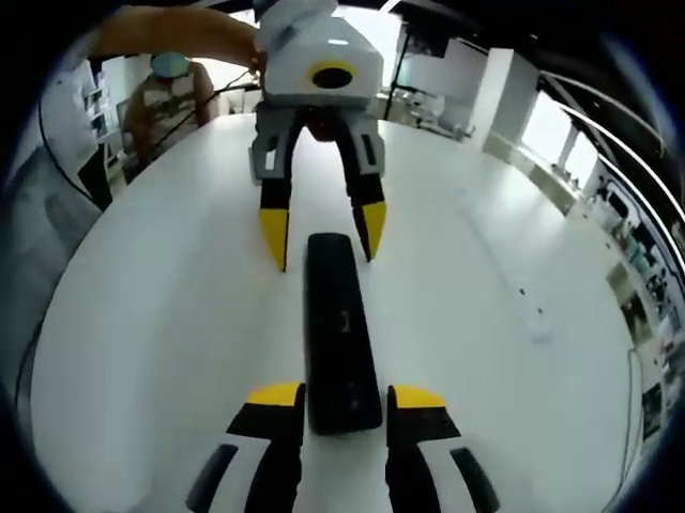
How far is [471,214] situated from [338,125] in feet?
0.803

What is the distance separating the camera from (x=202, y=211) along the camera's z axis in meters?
0.218

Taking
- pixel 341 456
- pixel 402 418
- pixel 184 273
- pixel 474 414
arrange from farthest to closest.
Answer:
pixel 184 273 → pixel 474 414 → pixel 341 456 → pixel 402 418

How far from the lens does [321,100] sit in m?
0.127

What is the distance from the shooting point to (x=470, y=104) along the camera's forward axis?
249.8 cm

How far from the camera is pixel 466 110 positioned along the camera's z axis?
2034mm

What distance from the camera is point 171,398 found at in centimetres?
10.1

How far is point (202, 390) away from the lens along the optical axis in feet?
0.365

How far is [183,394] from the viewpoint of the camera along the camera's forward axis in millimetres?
106

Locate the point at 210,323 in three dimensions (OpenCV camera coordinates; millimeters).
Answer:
(-98, 35, 142)

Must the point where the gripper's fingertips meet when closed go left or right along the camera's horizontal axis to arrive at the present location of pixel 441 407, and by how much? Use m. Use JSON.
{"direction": "right", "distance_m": 0.027}

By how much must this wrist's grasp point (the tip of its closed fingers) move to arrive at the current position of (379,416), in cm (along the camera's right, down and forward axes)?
(0.9, 2.6, -1.6)

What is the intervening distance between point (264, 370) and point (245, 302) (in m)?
0.054

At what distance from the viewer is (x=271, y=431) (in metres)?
0.064

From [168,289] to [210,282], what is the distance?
0.042 meters

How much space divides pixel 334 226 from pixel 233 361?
0.515ft

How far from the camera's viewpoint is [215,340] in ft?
0.444

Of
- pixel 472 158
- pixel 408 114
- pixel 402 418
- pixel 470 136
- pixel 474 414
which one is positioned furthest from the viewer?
pixel 470 136

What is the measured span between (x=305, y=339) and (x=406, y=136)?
61.1 centimetres

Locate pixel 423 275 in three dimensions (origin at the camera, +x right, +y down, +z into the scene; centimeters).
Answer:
(7.3, 0.0, 20.0)

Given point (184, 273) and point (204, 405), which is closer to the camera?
point (204, 405)

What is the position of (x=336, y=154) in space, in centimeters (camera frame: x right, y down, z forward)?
(-1.3, -21.0, 35.3)

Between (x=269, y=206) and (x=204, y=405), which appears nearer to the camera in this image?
(x=204, y=405)

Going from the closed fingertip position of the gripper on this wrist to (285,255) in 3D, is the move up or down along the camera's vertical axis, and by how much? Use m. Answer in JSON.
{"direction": "up", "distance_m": 0.071}

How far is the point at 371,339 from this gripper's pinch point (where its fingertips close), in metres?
0.030

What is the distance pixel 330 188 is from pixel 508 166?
0.877 m

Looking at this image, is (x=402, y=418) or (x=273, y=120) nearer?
(x=402, y=418)
